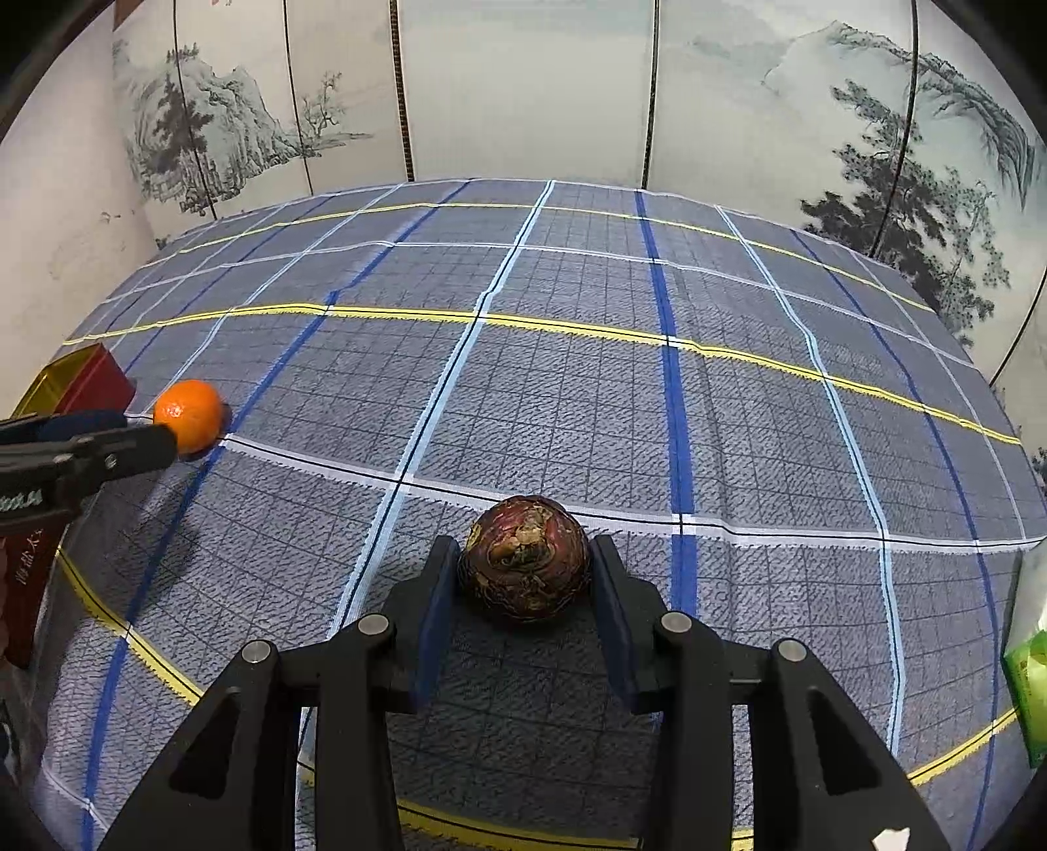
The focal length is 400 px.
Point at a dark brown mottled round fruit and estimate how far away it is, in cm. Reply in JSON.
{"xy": [525, 560], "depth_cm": 10.0}
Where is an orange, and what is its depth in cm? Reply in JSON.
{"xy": [190, 409], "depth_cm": 14.3}
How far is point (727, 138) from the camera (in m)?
0.500
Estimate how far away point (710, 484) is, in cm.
14.1
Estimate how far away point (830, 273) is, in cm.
29.0
